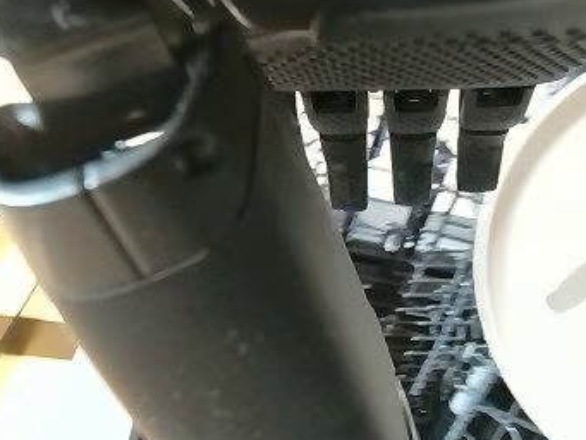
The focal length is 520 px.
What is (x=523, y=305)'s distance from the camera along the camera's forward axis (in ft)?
0.85

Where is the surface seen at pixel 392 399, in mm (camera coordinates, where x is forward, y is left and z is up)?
(83, -17, -30)

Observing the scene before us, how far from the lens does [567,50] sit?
0.201 ft

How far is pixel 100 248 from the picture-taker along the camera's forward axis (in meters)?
0.05

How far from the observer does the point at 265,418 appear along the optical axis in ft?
0.22

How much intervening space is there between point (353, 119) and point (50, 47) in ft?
0.32

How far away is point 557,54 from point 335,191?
0.11m

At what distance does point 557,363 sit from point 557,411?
24 millimetres

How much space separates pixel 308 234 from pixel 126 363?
2.6 centimetres

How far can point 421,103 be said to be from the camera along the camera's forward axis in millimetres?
140

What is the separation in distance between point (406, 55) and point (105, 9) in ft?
0.11

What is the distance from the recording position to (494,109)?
0.12m

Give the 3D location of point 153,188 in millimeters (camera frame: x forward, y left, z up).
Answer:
(51, 12, 3)

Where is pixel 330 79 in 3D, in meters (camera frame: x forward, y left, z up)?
(0.077, -0.006, 0.019)

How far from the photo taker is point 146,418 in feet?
0.22

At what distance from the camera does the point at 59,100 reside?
0.05m

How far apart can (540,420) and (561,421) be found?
0.033ft

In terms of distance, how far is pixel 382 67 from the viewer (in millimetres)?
70
